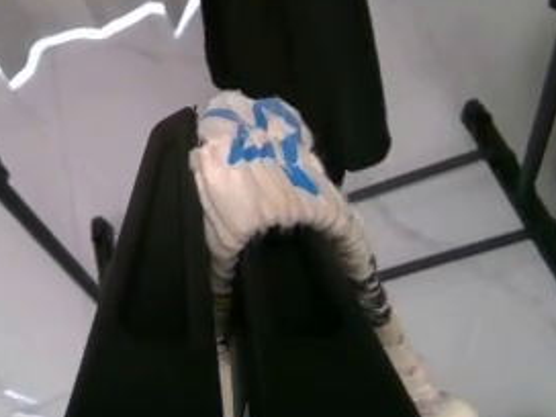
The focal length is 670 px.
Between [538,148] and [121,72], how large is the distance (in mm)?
866

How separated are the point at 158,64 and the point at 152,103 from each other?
0.376 ft

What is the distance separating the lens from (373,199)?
1245 millimetres

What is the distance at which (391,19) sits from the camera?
4.779 feet

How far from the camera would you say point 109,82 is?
4.790 ft

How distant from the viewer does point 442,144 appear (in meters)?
1.292

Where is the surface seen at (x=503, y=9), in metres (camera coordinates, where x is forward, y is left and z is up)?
(1.438, -0.456, 0.413)

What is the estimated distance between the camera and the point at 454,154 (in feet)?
4.190

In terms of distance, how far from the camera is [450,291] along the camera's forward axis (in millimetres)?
1146

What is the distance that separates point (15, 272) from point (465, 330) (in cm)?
80.4

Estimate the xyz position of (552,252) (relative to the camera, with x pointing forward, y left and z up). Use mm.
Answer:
(1126, -413, -63)

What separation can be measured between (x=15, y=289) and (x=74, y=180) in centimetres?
25.5

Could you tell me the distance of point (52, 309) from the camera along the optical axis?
1.205m

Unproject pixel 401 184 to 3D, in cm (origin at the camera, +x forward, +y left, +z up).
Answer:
(124.7, -21.3, 4.5)

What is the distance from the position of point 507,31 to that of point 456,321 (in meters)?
0.628

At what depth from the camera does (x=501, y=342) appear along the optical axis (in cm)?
110.3

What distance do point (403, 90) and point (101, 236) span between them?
0.657 meters

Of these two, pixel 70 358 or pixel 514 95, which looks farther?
pixel 514 95

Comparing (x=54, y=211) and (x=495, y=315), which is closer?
(x=495, y=315)

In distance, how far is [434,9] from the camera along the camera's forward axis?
1.459m
